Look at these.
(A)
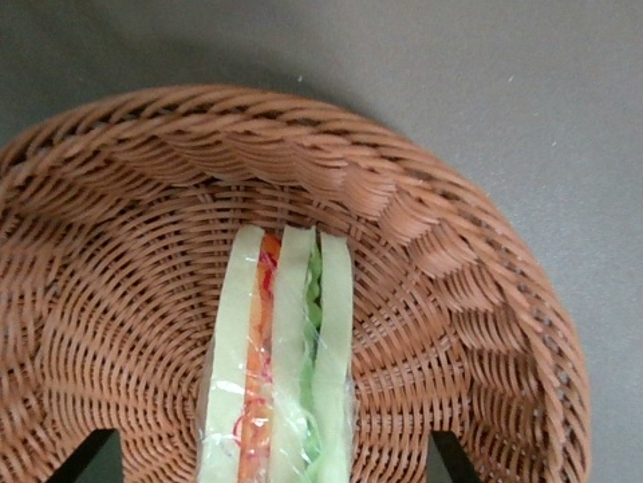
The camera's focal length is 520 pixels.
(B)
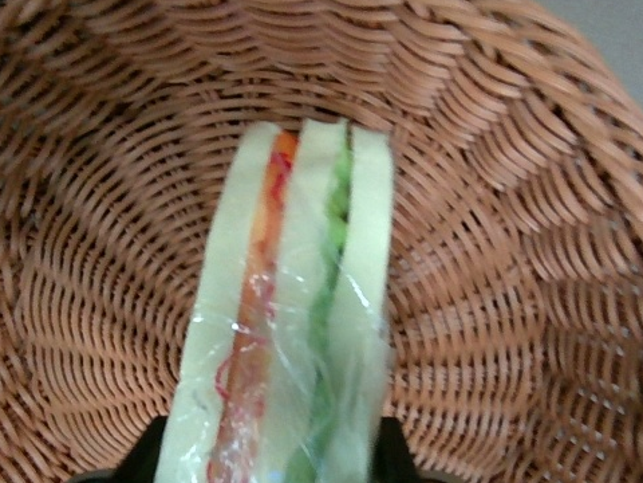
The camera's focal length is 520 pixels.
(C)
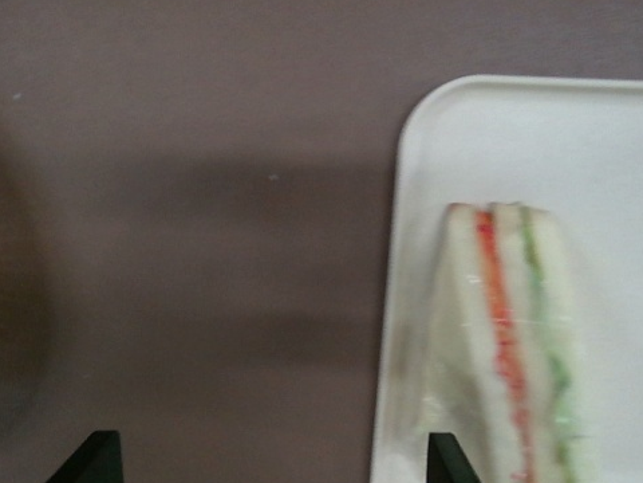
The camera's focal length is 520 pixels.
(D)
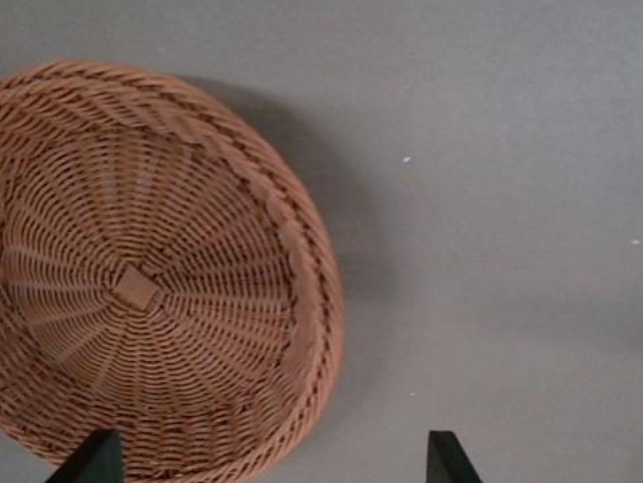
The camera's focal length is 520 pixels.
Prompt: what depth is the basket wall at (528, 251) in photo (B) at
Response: 18.3 centimeters, roughly.

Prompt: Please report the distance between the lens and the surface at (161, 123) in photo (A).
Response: The camera is 18.2 centimeters from the surface at (161, 123) in photo (A).

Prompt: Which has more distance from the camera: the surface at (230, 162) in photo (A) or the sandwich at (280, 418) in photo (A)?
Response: The surface at (230, 162) in photo (A).

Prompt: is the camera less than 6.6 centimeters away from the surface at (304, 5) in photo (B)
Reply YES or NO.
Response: NO

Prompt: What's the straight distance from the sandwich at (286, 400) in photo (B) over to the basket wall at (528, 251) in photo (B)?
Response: I get 10.5 centimeters.

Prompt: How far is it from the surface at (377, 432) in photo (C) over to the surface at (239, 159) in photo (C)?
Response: Just about 16.8 centimeters.

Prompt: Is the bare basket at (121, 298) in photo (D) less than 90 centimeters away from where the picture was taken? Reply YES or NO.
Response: YES

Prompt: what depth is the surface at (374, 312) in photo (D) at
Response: The surface at (374, 312) in photo (D) sits about 36.1 centimeters away.

